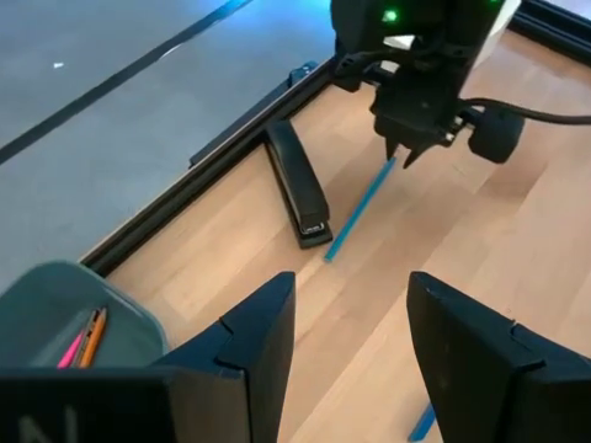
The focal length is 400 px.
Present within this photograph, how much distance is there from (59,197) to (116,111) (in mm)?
449

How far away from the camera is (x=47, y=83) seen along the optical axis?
1.812 metres

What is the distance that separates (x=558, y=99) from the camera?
0.531m

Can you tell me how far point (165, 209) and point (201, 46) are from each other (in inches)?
68.38

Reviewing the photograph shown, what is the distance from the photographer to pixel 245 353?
0.065m

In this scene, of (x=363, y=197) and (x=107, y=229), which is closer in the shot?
(x=363, y=197)

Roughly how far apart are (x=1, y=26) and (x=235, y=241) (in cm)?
229.8

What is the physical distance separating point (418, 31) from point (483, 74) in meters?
0.337

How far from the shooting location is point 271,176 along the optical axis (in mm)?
472

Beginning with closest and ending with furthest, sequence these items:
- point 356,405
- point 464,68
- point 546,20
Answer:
1. point 464,68
2. point 356,405
3. point 546,20

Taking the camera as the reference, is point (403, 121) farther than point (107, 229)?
No

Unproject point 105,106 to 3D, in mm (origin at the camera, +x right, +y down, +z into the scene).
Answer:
(-809, -491, 1740)

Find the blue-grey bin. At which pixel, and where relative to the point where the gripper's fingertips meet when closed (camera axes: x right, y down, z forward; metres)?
(30, 307), offset (-0.238, 0.052, 0.235)

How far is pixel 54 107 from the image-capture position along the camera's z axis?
173.9 cm

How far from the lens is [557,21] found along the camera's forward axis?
0.589m

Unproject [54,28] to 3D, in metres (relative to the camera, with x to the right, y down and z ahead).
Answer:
(-1.171, -0.939, 1.999)

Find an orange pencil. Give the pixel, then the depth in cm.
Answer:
[95, 336], 37.2 cm

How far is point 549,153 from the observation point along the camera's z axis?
1.589 feet

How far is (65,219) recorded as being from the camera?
146.0 centimetres
